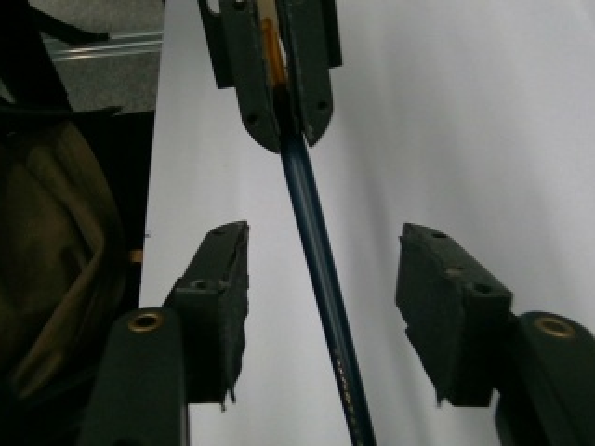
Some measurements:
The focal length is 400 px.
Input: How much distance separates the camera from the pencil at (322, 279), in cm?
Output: 10.2 cm.
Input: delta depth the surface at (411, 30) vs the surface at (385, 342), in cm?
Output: 7.8 cm.
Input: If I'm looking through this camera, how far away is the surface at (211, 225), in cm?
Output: 21.3 cm.
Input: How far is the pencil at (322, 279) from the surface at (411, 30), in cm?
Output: 22.2 cm.
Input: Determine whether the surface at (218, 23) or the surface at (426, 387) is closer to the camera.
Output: The surface at (218, 23).
